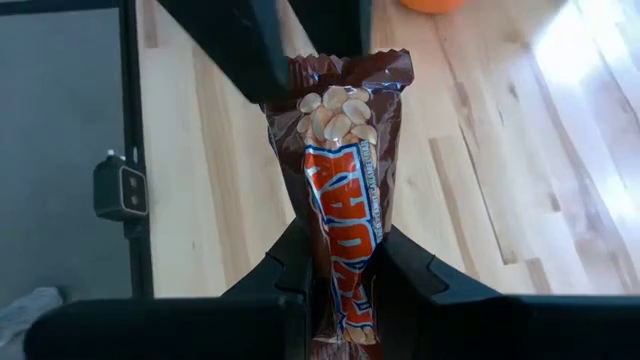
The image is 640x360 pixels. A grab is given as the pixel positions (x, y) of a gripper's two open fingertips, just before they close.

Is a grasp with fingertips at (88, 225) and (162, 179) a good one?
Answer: Yes

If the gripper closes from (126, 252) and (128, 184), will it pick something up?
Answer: No

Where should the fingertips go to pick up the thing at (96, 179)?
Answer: [[91, 190], [157, 187]]

